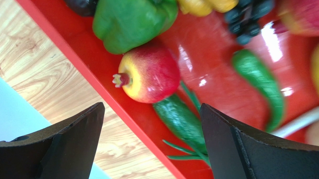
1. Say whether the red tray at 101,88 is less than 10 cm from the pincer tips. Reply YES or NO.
YES
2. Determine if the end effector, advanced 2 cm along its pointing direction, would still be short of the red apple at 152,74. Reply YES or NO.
YES
